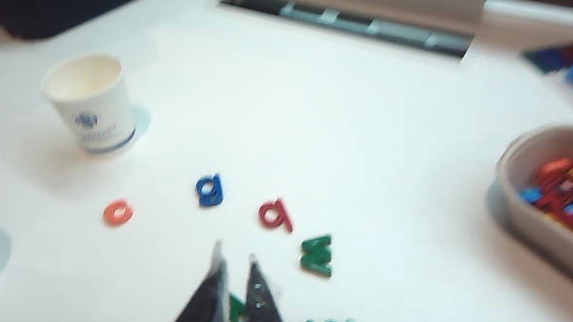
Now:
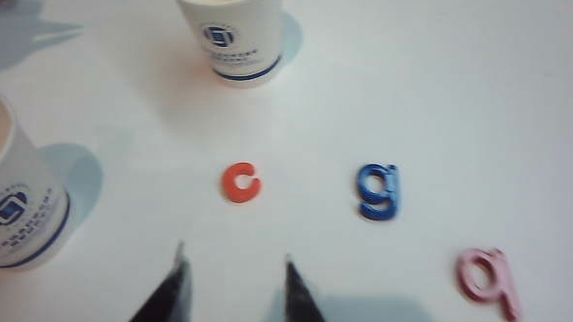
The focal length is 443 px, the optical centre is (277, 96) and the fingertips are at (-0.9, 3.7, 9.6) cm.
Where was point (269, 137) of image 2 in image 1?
[134, 181]
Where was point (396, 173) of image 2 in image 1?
[219, 176]
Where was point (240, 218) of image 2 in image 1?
[122, 233]
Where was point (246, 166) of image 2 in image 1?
[120, 202]
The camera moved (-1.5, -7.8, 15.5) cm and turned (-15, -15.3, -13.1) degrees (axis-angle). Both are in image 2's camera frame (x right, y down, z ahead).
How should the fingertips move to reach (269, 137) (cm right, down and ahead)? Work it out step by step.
Same point in image 1: (134, 181)
Lens distortion: small
Without the rotation = (134, 181) rotated by (15, 15.3, 13.1) degrees = (256, 44)
Disparity in y = 44 - 137 = -93 px
Pixels from centre = 44 - 96 = -52 px
Depth = (focal length * move down - pixels from centre * move ahead) / disparity = (443 * (-7.8) - (-52) * 15.5) / (-93) = (-3455.4 - (-806)) / (-93) = -2649.4 / (-93) = 28.5 cm
Right of the camera = (x - centre x) * depth / focal length = (269 - 277) * 28.5 / 443 = -0.5 cm
Down from the camera = (y - centre y) * depth / focal length = (137 - 96) * 28.5 / 443 = 2.6 cm
Offset = (right, down, depth) - fingertips = (-0.5, 2.6, 28.5) - (-0.9, 3.7, 9.6) = (0.4, -1.1, 18.9) cm
Would closing now pinch that exact spot? no
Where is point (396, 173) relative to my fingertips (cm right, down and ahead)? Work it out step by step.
Same point in image 1: (219, 176)
Lens distortion: small
Without the rotation = (219, 176) rotated by (15, 15.3, 13.1) degrees = (334, 58)
Disparity in y = 58 - 173 = -115 px
Pixels from centre = 58 - 96 = -38 px
Depth = (focal length * move down - pixels from centre * move ahead) / disparity = (443 * (-7.8) - (-38) * 15.5) / (-115) = (-3455.4 - (-589)) / (-115) = -2866.4 / (-115) = 24.9 cm
Right of the camera = (x - centre x) * depth / focal length = (396 - 277) * 24.9 / 443 = 6.7 cm
Down from the camera = (y - centre y) * depth / focal length = (173 - 96) * 24.9 / 443 = 4.3 cm
Offset = (right, down, depth) - fingertips = (6.7, 4.3, 24.9) - (-0.9, 3.7, 9.6) = (7.6, 0.6, 15.3) cm
Would closing now pinch that exact spot? no
